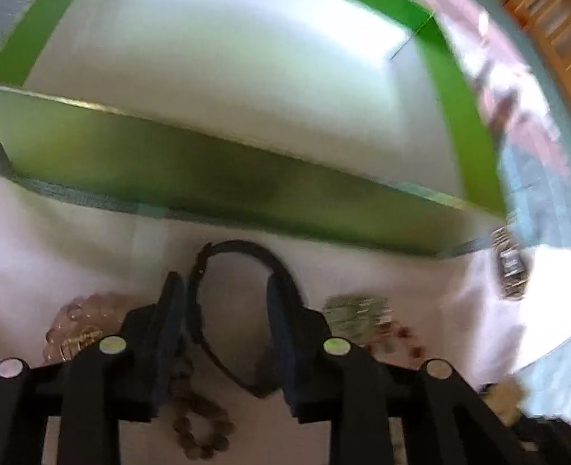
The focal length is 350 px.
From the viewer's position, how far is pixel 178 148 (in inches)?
4.44

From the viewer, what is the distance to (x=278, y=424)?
0.157 meters

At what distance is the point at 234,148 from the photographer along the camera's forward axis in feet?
0.370

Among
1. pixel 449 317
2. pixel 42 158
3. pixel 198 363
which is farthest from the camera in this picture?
pixel 449 317

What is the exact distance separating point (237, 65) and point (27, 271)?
0.594 ft

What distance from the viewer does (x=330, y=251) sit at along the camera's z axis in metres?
0.200

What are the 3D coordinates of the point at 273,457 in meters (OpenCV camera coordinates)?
(0.000, 0.116, 0.151)

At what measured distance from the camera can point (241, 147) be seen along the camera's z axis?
112mm

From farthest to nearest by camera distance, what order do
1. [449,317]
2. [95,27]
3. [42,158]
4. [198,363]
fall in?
[449,317] → [95,27] → [198,363] → [42,158]

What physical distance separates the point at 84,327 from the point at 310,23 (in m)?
0.276

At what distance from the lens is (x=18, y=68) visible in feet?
0.309

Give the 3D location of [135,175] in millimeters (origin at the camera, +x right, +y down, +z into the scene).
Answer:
(-61, -23, 130)

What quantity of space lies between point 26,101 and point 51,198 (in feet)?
0.216

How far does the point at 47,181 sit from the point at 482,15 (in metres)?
0.868

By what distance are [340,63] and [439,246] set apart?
169mm

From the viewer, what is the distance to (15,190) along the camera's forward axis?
0.126 metres

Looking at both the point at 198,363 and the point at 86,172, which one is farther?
the point at 198,363

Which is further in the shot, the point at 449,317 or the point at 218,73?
the point at 449,317

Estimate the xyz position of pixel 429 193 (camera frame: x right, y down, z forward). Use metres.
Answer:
(0.067, -0.016, 0.149)

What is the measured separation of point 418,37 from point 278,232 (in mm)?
232

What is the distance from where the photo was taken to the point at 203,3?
0.216 meters

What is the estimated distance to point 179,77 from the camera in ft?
0.617
